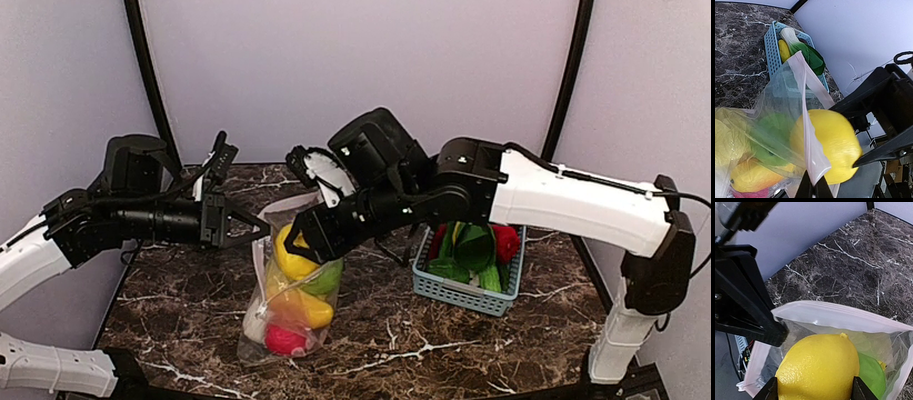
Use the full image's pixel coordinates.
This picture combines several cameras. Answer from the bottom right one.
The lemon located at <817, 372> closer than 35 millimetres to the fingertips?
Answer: Yes.
